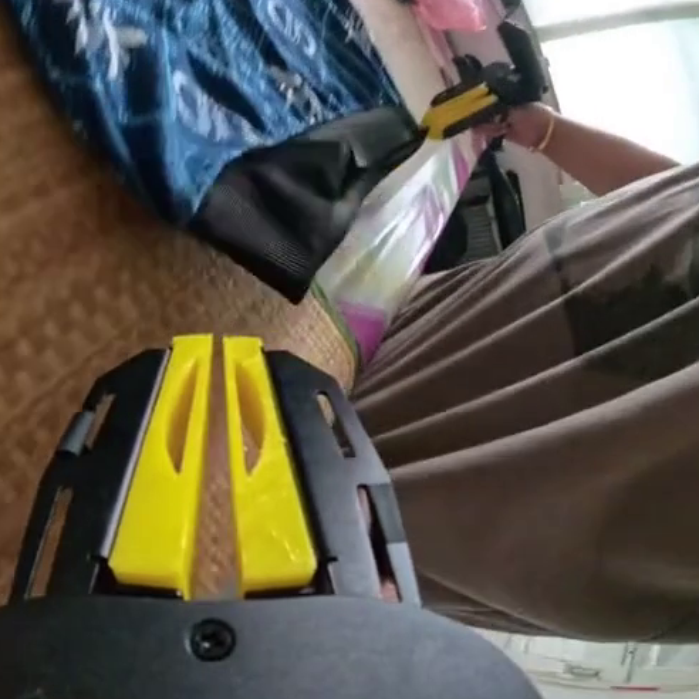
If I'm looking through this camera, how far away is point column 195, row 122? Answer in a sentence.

Point column 195, row 122 is at a depth of 22.1cm.

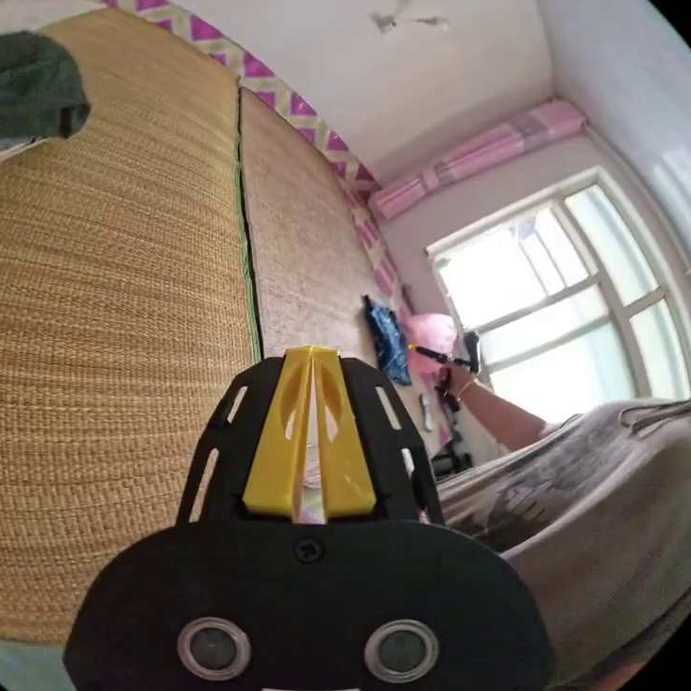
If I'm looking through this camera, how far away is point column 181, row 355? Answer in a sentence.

Point column 181, row 355 is at a depth of 38.8cm.

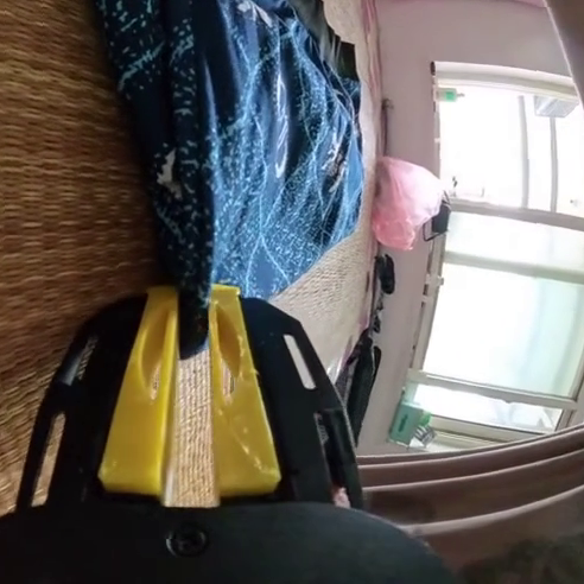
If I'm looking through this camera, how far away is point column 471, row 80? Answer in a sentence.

Point column 471, row 80 is at a depth of 161.0cm.

